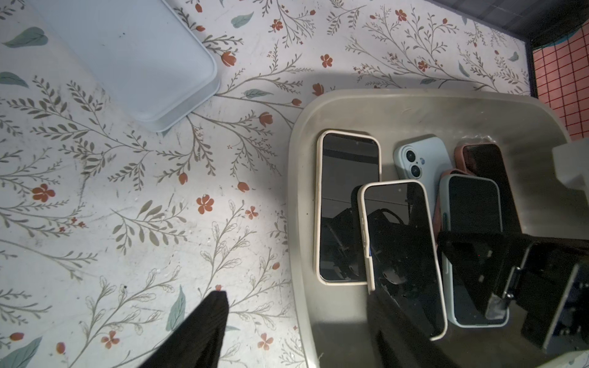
[INFO] the phone @ (395, 216) sideways distance from gripper: 0.106 m to the right
[INFO] axial distance tip to the phone @ (395, 216): 0.114 m
